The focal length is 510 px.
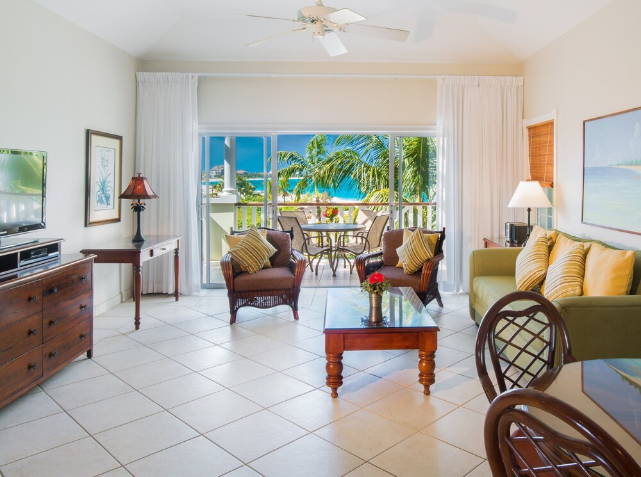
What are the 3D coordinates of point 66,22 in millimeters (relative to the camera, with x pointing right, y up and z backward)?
(-2189, 1861, -4387)

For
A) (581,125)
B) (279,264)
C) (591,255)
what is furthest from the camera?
(279,264)

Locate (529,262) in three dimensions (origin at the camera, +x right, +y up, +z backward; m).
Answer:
(1.64, -0.19, -4.00)

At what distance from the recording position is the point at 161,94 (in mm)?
5902

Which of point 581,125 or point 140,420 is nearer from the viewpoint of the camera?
point 140,420

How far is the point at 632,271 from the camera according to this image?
3104 millimetres

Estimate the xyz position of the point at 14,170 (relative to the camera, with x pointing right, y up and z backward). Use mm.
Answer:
(-2087, 463, -3473)

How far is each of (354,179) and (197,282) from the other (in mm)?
4082

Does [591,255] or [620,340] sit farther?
[591,255]

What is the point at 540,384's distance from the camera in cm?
175

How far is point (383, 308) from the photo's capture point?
368 cm

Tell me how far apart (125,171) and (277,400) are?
3690mm

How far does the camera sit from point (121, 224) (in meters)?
5.65

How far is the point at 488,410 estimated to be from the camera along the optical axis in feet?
3.59

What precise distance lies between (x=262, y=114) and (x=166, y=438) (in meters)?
4.30

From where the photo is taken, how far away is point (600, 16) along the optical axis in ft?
13.8

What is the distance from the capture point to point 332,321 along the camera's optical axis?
11.0 feet

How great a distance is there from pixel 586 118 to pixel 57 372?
470 centimetres

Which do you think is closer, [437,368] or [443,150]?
[437,368]

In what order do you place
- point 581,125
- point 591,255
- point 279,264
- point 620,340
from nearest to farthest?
point 620,340 < point 591,255 < point 581,125 < point 279,264

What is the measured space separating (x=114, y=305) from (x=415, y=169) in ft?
12.7

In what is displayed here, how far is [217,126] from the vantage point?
241 inches

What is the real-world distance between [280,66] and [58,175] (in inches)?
111
